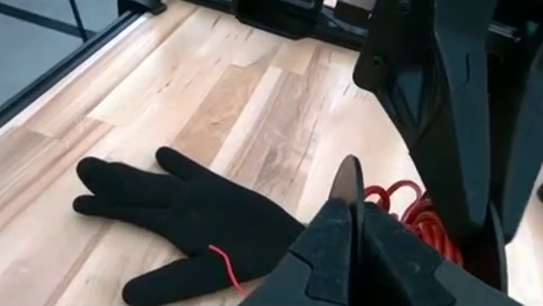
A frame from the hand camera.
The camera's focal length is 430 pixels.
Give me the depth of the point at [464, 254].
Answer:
105 millimetres
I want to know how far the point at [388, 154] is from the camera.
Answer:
447 millimetres
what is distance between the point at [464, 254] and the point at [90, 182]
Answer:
289 millimetres
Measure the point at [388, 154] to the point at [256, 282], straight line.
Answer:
205 millimetres
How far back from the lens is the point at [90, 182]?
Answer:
331 millimetres
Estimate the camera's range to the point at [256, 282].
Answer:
323 millimetres
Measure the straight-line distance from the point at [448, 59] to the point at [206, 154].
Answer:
317 millimetres
